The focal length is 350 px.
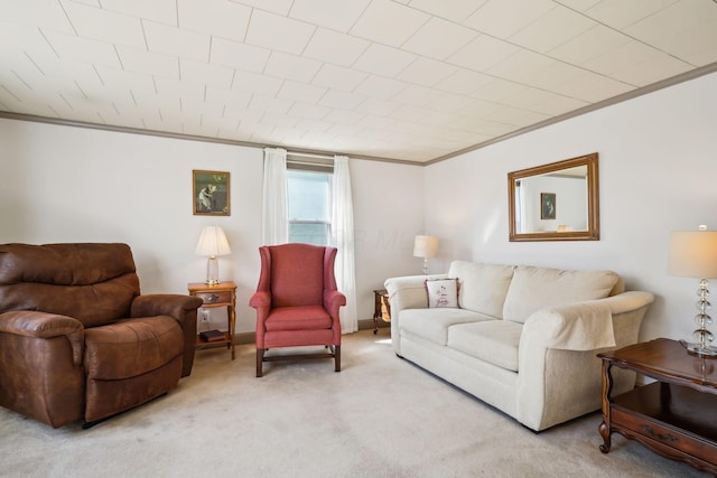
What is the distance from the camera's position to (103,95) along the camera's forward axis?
272 cm

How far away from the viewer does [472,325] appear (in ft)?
9.05

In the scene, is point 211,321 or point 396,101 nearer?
point 396,101

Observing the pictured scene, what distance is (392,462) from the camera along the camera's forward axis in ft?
6.00

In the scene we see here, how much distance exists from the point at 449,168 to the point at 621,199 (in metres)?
2.13

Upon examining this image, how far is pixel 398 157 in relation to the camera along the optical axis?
4.71 m

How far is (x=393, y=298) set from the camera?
3529 mm

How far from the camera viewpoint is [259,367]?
3.01 meters

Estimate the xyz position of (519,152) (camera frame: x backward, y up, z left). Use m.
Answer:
(-3.61, 0.90, -1.67)

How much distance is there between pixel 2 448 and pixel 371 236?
3.72 meters

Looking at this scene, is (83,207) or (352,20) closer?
(352,20)

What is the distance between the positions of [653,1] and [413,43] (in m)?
1.14

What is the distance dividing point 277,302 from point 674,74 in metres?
3.69

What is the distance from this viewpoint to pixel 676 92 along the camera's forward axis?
243cm

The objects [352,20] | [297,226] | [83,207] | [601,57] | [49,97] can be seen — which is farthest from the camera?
[297,226]

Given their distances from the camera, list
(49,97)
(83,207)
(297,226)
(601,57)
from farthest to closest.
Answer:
1. (297,226)
2. (83,207)
3. (49,97)
4. (601,57)

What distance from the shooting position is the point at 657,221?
254cm

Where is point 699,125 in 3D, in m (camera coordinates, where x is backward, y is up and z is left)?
(-2.33, 0.76, -2.29)

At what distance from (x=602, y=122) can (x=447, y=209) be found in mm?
2015

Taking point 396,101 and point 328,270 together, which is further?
point 328,270

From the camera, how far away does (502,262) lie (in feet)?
12.5

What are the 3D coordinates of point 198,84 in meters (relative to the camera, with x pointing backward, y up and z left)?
(-2.53, 1.13, 1.16)

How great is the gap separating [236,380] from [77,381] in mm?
1122
